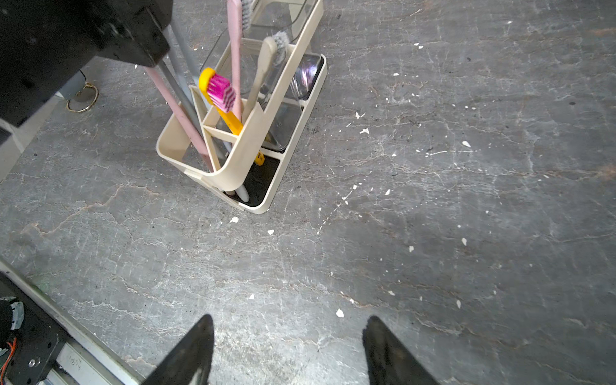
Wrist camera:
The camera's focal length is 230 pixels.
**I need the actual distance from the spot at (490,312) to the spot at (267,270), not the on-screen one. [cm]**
21.9 cm.

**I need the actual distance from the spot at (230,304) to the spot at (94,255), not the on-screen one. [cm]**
22.5 cm.

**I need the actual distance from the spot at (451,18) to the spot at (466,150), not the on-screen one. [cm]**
19.0 cm.

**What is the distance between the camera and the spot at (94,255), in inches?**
11.9 in.

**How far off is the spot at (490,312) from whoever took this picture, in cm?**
21.7 cm.

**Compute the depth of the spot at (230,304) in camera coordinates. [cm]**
25.3 cm.

